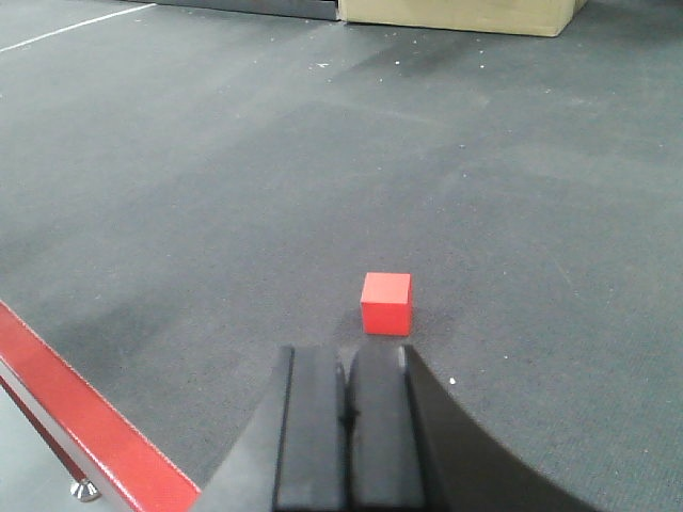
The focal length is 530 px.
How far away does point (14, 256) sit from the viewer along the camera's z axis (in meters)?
0.56

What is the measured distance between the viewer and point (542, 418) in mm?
335

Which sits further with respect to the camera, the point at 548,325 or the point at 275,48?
the point at 275,48

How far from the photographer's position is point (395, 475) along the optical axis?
82mm

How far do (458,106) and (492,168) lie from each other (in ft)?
0.57

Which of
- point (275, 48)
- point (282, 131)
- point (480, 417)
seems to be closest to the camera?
point (480, 417)

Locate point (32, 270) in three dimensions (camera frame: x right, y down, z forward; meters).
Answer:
(-0.312, 0.032, 0.538)

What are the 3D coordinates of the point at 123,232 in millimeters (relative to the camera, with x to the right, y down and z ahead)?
(-236, -7, 572)

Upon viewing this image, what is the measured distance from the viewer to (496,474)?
7.6 centimetres

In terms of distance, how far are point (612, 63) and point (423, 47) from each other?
11.95 inches

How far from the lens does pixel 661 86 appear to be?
2.283 feet

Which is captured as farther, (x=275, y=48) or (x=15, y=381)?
(x=275, y=48)

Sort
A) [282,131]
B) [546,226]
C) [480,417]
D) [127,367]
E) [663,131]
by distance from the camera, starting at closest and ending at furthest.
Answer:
[480,417]
[127,367]
[546,226]
[663,131]
[282,131]

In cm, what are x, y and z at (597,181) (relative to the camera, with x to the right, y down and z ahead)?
(25.8, -5.8, 54.1)

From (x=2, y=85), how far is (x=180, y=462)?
3.273ft

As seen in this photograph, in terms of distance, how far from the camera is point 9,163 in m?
0.75

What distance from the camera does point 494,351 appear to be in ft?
1.25

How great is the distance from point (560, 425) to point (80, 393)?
0.34 meters

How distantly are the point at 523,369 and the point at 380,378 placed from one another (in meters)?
0.29

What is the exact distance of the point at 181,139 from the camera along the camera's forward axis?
0.74 metres

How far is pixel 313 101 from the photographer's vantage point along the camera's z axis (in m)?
0.80

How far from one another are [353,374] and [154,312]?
39.5 cm

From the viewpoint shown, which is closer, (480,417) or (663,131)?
(480,417)
